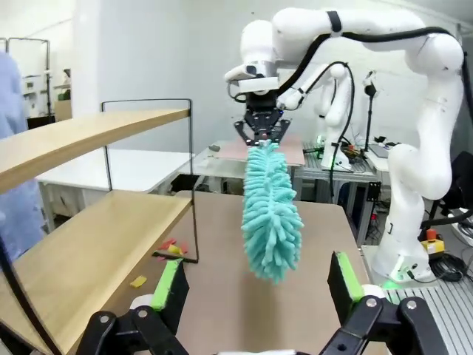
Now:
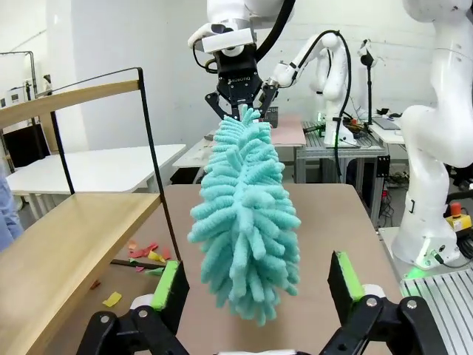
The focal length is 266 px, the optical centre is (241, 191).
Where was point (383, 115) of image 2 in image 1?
[379, 143]
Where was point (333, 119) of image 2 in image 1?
[332, 144]
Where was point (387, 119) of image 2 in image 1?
[383, 147]
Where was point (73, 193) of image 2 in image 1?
[111, 190]
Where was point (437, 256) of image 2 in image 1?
[409, 272]
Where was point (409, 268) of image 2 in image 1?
[384, 280]
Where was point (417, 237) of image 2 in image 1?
[392, 254]
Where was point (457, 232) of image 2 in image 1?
[430, 254]
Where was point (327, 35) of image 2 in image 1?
[336, 66]
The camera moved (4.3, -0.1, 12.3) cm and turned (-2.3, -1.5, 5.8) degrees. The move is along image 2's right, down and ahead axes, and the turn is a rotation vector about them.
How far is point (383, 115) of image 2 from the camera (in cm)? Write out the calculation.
Match in image 1: (379, 143)
Lens distortion: too large to triangulate
Depth ≈ 211.5 cm
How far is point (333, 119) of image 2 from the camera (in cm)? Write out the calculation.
Match in image 1: (332, 144)
Lens distortion: too large to triangulate
Depth ≈ 156.5 cm
